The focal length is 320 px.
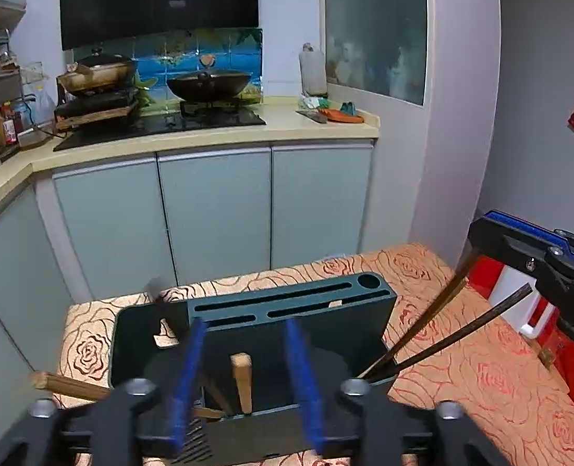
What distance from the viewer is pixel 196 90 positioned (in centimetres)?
100.8

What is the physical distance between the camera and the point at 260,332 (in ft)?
0.703

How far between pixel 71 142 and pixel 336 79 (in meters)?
1.144

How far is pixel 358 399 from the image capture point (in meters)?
0.073

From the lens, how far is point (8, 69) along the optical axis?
33.11 inches

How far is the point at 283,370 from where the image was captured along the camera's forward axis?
247mm

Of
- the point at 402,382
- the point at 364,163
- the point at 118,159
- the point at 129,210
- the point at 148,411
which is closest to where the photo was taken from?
the point at 148,411

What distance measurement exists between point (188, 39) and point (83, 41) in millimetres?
471

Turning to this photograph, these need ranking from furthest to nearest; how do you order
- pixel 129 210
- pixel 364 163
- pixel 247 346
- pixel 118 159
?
1. pixel 364 163
2. pixel 129 210
3. pixel 118 159
4. pixel 247 346

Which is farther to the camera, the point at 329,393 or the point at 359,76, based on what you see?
the point at 359,76

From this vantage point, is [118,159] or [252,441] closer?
[252,441]

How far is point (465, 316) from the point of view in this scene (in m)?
0.442

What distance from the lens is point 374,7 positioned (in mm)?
921

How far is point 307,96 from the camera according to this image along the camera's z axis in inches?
56.35

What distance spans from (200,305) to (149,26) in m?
1.311

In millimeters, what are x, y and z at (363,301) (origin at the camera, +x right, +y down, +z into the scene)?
(58, 51, 234)

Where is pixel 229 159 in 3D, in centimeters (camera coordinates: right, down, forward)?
(-18.0, -23.7, 99.4)

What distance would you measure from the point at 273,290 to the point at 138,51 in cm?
141.6

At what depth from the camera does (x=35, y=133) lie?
92.8 cm

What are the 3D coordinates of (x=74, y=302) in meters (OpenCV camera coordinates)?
(-0.855, 0.280, 1.078)

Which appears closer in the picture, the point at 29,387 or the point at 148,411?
the point at 148,411

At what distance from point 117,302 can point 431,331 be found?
0.475 m

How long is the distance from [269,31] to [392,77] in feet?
2.250
